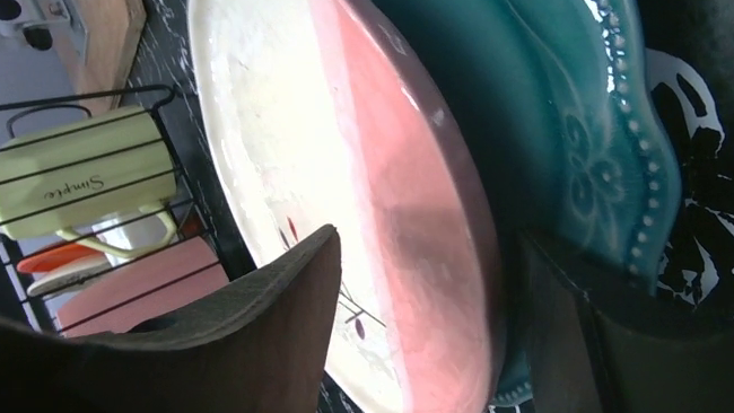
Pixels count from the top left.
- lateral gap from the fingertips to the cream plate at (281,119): 58 mm to the left
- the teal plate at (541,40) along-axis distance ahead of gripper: 20 mm
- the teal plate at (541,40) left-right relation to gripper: right
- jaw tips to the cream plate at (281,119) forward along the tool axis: 61 mm
